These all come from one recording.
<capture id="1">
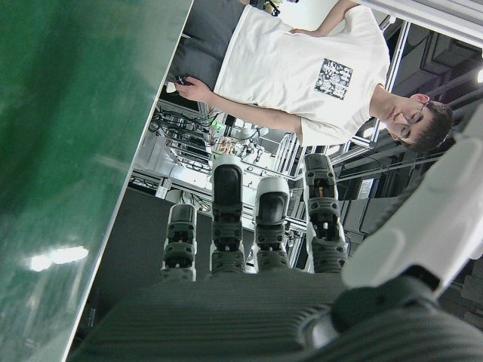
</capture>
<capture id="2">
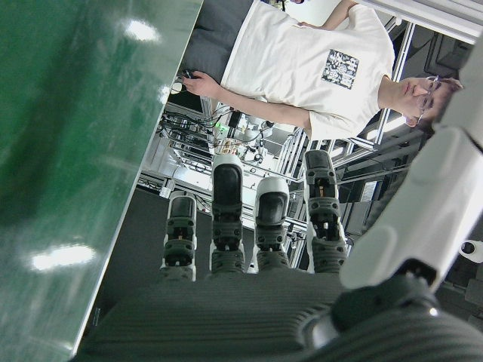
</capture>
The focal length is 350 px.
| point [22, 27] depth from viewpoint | 0.088 m. |
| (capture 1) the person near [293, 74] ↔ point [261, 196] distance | 1.237 m. |
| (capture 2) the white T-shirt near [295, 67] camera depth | 1.297 m. |
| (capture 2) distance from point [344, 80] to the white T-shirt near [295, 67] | 0.198 m. |
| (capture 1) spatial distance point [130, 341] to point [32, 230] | 0.066 m. |
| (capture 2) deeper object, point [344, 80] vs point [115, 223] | Point [344, 80]. |
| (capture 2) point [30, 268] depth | 0.132 m. |
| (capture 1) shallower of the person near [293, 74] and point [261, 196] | Point [261, 196]. |
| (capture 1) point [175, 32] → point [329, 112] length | 1.268 m. |
